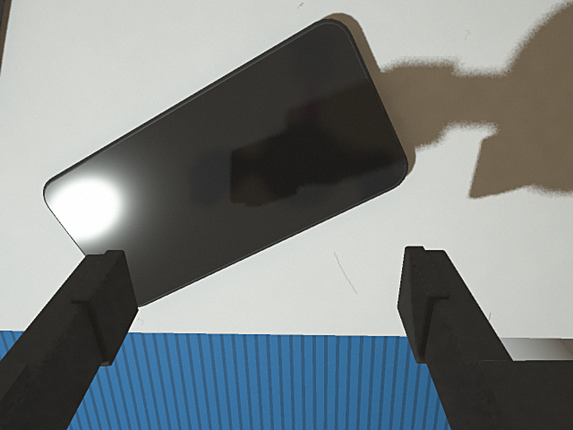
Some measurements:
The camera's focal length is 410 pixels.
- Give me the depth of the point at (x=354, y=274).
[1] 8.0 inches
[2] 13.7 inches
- 1
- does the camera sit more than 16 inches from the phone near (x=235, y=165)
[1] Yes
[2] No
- 2
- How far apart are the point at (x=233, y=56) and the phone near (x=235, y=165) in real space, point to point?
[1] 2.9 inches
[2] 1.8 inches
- 2
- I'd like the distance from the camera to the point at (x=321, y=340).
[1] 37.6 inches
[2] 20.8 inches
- 1
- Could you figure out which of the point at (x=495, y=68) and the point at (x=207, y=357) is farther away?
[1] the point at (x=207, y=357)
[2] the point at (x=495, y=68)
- 1
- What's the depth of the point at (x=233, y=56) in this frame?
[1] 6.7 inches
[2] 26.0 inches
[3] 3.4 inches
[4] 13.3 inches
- 1
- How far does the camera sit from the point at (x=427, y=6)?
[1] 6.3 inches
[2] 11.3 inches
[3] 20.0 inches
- 1
